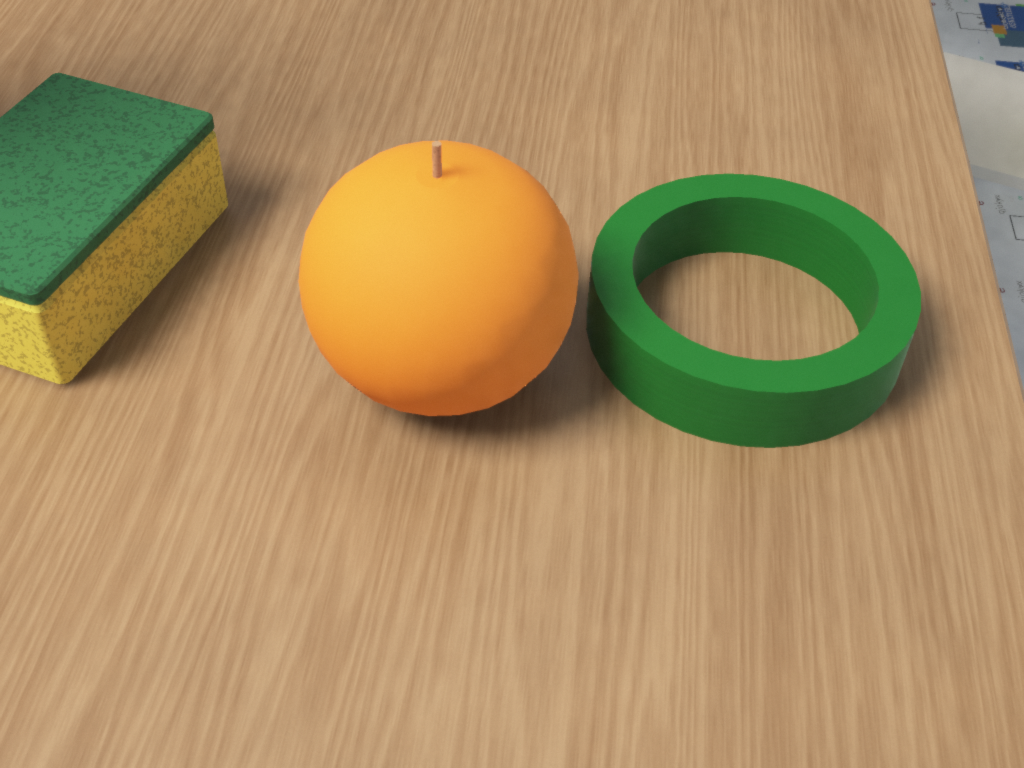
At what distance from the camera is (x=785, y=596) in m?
0.325

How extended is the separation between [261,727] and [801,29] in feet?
1.239

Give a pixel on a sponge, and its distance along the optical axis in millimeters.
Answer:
(94,214), 365 millimeters

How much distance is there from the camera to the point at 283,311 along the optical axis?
0.395 meters

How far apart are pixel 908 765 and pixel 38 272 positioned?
0.266 m

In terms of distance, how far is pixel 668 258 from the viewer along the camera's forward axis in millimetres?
414

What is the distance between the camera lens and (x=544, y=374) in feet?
1.242

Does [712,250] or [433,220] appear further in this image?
[712,250]

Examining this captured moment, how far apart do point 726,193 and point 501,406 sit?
108mm

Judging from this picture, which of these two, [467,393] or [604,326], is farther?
[604,326]

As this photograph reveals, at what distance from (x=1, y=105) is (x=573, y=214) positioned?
0.743 feet

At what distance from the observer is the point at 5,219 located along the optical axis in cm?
36.2

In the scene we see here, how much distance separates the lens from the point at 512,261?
31.9 cm

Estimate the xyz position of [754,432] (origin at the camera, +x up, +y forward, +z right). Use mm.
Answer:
(-14, 356, 71)

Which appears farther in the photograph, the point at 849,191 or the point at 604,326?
the point at 849,191

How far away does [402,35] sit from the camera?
512 millimetres

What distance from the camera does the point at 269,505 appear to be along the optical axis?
341mm

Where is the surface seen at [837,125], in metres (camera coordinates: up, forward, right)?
(0.101, 0.476, 0.127)
